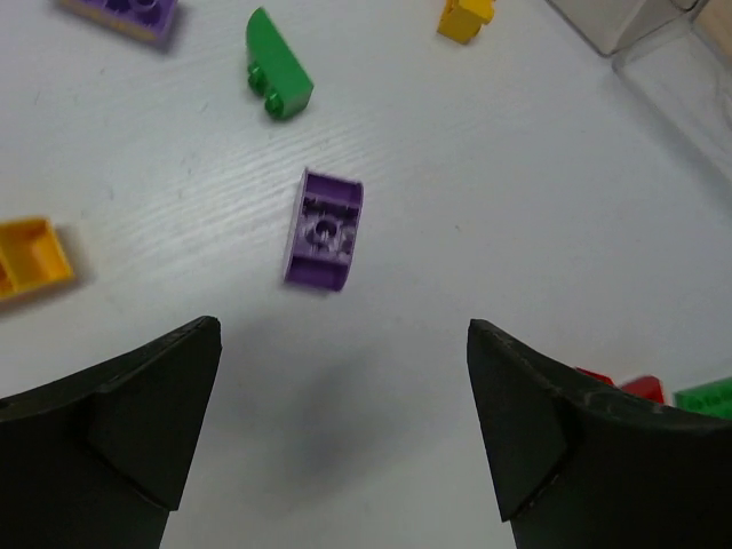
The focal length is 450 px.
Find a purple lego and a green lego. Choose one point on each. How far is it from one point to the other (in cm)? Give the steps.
Purple lego: pixel (328, 208), depth ≈ 23.6 cm
Green lego: pixel (278, 79), depth ≈ 23.4 cm
Offset in the image plane ≈ 7.3 cm
Depth offset = 23.6 - 23.4 = 0.2 cm
Total distance = √(offset in the image plane² + depth offset²) = √(7.3² + 0.2²) = 7.3 cm
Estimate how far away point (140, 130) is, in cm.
24.8
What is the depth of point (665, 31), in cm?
27.1
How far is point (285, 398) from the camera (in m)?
0.27
